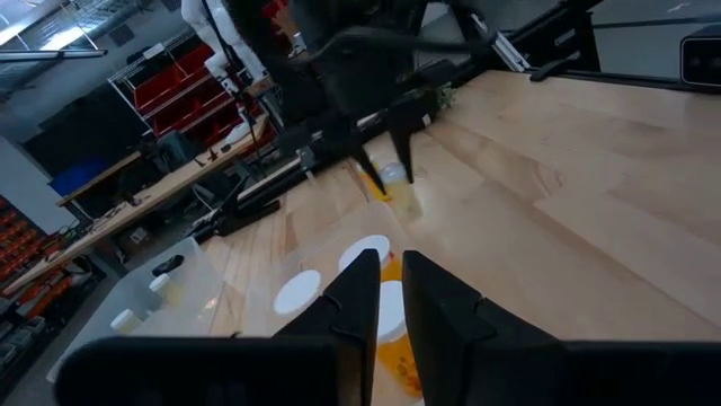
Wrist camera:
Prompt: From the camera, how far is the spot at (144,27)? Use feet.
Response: approx. 13.5 feet

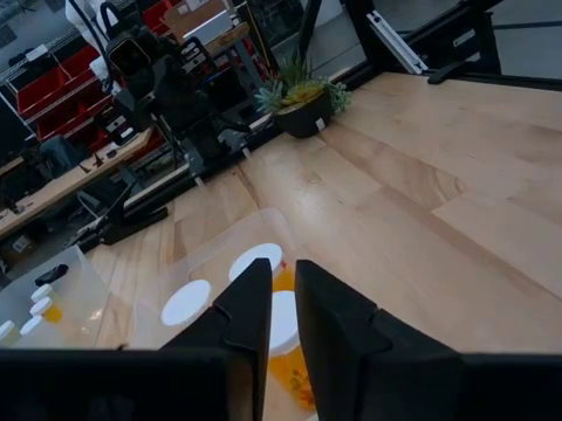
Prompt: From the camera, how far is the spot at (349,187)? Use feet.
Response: approx. 1.5 feet

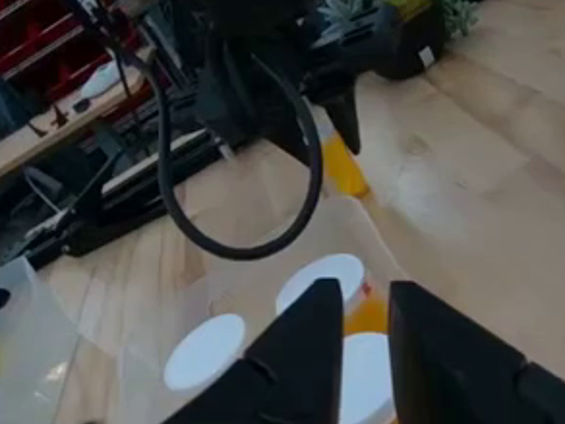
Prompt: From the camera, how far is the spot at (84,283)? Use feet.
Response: approx. 2.1 feet

